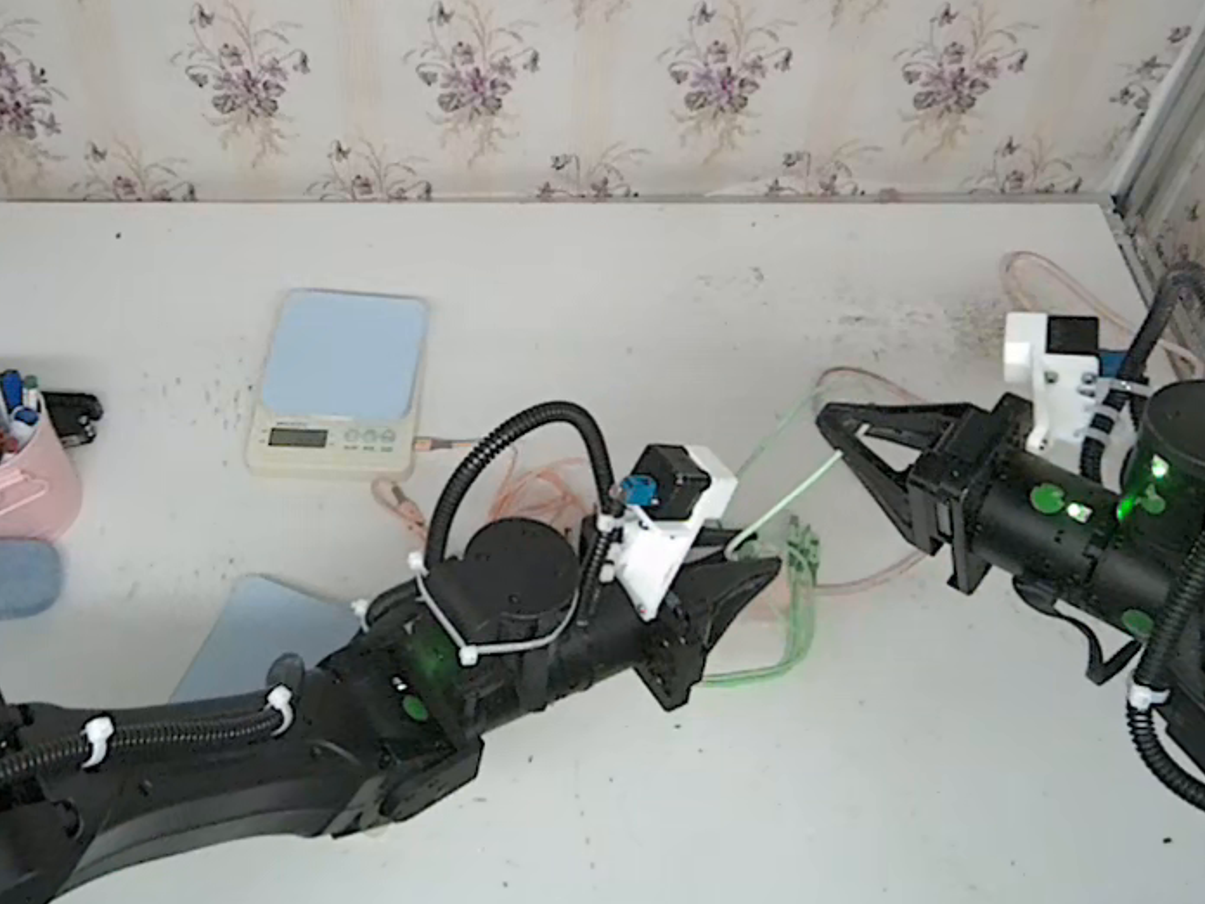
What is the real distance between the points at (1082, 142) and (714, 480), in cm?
77.6
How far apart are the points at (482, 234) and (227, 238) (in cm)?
24.1
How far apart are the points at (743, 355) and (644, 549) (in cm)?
47.3
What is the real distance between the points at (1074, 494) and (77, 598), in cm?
71.6
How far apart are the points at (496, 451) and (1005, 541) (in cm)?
24.3
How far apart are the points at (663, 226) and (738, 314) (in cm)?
12.4
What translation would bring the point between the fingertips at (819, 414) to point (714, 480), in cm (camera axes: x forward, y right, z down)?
-3.1, -6.2, 3.1
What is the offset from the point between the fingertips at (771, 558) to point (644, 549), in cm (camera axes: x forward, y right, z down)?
-8.2, -8.3, -2.0
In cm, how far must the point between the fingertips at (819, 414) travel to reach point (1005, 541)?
12.0
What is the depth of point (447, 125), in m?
1.198
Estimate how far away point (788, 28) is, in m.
1.129
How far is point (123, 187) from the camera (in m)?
1.242
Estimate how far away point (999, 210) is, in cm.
125.8
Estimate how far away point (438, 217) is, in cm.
123.2
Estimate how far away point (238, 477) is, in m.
1.031
